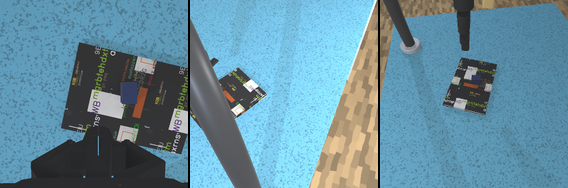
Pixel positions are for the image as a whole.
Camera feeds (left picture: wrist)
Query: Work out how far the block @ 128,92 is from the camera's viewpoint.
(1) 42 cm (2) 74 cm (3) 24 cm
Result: 3
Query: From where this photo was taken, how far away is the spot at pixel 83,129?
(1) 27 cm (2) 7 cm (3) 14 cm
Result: 1
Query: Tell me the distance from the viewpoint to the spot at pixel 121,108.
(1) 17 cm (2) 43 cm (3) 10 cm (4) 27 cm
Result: 4
